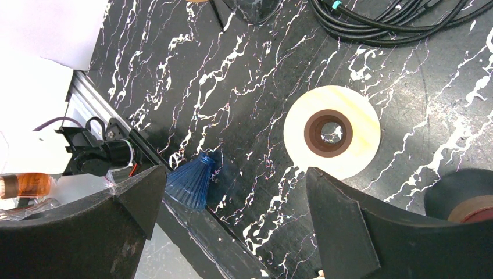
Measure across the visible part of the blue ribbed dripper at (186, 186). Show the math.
True size ~ 7.5 cm
Edges: (183, 204), (193, 160)
Apparent size = sqrt((193 - 183)**2 + (204 - 160)**2) = 45 px
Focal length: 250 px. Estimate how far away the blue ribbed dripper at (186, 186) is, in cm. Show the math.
Depth = focal length * true size / apparent size = 250 * 7.5 / 45 = 41.7 cm
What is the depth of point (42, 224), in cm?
6.3
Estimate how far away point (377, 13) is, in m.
0.304
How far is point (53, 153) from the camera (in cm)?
40.6
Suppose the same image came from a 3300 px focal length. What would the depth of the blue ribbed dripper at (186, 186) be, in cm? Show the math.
Depth = focal length * true size / apparent size = 3300 * 7.5 / 45 = 550.0 cm
